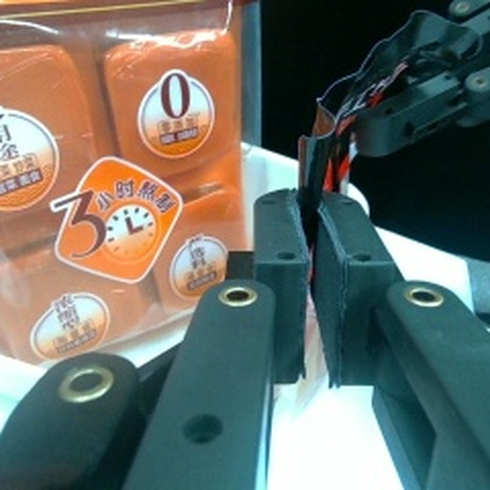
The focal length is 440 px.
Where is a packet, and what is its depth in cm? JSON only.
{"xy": [41, 113], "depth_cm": 15.7}
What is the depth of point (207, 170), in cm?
21.3
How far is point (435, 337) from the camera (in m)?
0.065
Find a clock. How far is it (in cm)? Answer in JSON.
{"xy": [133, 229], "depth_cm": 19.9}
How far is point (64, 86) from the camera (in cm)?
15.8
